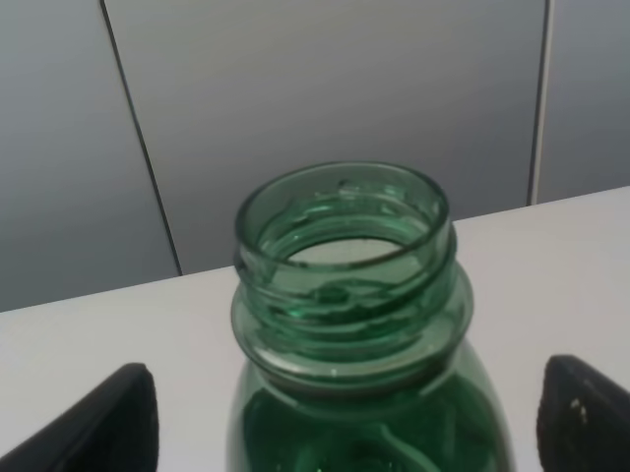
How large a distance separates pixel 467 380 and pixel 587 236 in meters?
0.18

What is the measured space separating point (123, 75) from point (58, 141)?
0.09 m

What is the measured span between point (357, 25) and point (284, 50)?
0.07 metres

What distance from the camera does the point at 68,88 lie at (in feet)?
1.69

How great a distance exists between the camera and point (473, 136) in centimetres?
61.7

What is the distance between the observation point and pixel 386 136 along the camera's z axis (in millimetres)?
597

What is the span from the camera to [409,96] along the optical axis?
580mm

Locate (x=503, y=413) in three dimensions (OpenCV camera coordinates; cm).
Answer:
(10.2, 9.7, 32.5)

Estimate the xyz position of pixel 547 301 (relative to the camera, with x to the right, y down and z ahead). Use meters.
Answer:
(0.155, 0.045, 0.398)

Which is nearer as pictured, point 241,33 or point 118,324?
point 118,324

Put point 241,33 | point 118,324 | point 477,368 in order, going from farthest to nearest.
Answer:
point 241,33, point 118,324, point 477,368

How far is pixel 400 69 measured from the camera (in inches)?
22.19

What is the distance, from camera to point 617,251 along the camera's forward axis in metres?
0.43

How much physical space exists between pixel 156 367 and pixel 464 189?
15.51 inches

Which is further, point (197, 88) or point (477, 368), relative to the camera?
point (197, 88)

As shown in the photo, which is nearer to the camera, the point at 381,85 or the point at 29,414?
the point at 29,414

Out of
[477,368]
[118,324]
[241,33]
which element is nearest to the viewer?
[477,368]

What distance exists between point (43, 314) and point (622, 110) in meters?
0.58

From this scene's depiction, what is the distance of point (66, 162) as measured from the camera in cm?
54.7

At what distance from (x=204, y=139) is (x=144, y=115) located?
5.7 cm

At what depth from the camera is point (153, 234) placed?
0.60 m

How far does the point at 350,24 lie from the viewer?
0.53 meters

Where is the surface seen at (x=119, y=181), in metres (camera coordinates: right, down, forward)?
(-0.182, -0.048, 0.564)
